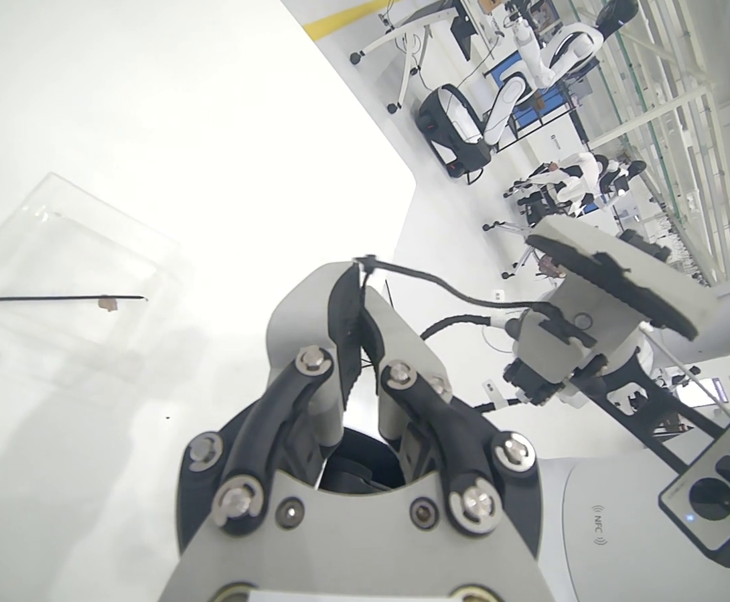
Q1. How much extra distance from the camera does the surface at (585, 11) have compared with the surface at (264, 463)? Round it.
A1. Approximately 395 centimetres

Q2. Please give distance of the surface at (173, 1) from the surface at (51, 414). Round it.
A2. Approximately 46 centimetres

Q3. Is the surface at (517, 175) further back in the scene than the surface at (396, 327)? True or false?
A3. True

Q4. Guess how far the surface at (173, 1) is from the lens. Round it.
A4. Approximately 34 centimetres

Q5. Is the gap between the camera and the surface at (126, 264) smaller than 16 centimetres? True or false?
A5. False

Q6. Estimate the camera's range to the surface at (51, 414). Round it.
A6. Approximately 19 centimetres

